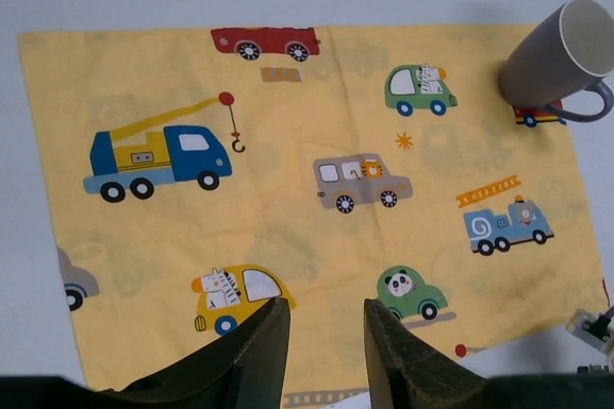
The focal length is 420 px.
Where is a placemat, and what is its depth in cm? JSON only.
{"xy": [317, 139], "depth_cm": 40.5}
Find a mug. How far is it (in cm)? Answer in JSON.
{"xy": [556, 54], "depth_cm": 40.3}
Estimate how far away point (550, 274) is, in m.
0.485
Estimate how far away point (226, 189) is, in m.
0.372
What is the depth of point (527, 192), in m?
0.485
